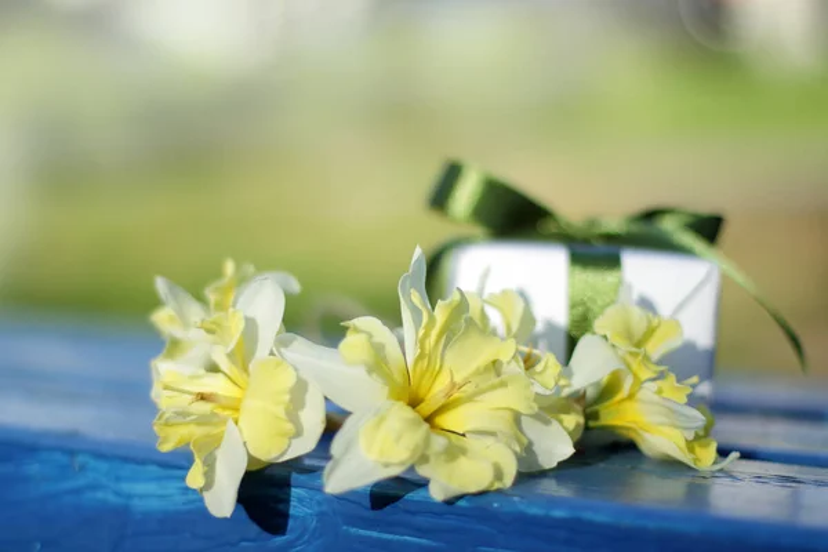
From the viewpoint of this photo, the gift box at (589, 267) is 15.9in away.
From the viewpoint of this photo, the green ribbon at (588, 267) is 15.9in away.
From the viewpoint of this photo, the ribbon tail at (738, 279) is 16.1in away.
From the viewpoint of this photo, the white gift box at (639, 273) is 15.9in away.
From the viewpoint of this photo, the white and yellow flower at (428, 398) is 13.2in away.
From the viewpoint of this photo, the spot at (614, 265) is 15.9in away.
